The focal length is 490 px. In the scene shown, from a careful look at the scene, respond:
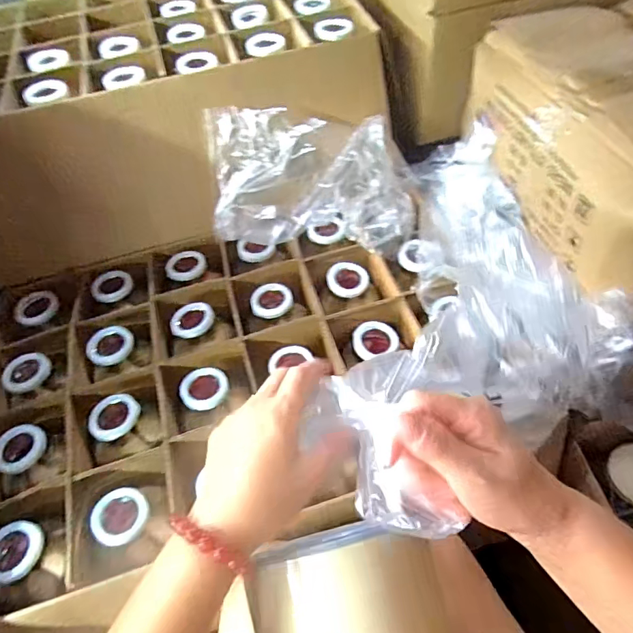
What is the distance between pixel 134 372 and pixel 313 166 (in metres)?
0.405

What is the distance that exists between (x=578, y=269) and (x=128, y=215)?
2.222 ft

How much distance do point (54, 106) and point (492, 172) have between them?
624 millimetres

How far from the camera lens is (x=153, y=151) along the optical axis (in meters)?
0.765

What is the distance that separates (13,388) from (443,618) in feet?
1.821

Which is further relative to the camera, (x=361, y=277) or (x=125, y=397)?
(x=361, y=277)

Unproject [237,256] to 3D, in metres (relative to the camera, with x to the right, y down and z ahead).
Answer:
(-0.122, -0.093, 0.759)

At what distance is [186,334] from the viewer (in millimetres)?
663

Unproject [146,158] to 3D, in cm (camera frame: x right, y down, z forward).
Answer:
(-26.6, -24.8, 76.9)

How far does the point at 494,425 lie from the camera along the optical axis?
0.900 feet

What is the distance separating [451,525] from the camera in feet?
0.933

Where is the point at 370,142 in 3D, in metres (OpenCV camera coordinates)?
(0.082, -0.263, 0.740)

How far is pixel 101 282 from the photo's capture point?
70.6cm

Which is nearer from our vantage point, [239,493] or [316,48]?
[239,493]

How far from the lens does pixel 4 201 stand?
699 mm

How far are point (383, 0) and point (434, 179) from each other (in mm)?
338

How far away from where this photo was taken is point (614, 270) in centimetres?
54.5

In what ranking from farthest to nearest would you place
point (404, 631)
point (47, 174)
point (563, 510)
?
point (47, 174) → point (404, 631) → point (563, 510)

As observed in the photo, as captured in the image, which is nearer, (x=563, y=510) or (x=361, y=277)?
(x=563, y=510)

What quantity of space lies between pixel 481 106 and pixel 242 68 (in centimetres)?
35.9

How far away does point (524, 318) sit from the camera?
1.308 feet

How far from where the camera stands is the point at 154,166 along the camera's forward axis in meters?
0.780

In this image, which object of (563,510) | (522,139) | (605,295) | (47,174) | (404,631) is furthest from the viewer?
(47,174)
